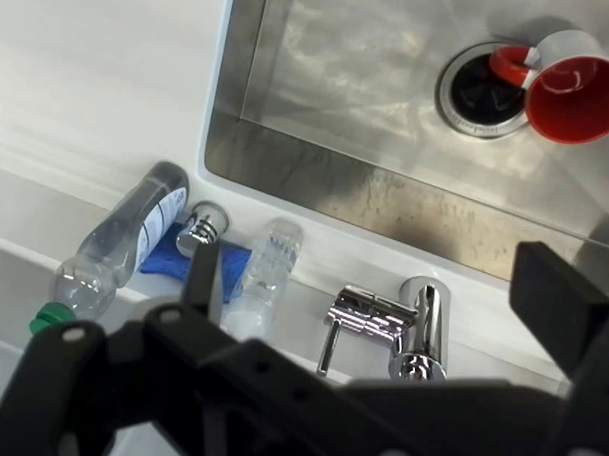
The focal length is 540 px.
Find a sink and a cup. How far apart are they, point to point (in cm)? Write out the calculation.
Sink: at (373, 71), depth: about 65.7 cm
Cup: at (578, 101), depth: about 56.5 cm
Gap in the image plane: about 20.1 cm
Depth gap = 65.7 - 56.5 = 9.2 cm
Straight-line distance = sqrt(gap in the image plane^2 + depth gap^2) = sqrt(20.1^2 + 9.2^2) = 22.1 cm
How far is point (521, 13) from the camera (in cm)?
57.8
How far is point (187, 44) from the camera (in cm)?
51.8
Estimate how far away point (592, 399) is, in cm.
8.3
